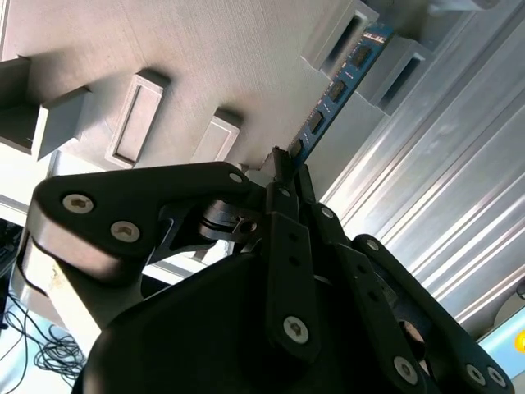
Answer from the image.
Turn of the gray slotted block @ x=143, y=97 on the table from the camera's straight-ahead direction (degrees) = 31°
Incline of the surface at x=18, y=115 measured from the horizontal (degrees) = 86°
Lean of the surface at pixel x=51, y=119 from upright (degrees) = 4°
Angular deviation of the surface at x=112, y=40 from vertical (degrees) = 90°
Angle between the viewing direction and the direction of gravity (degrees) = 32°
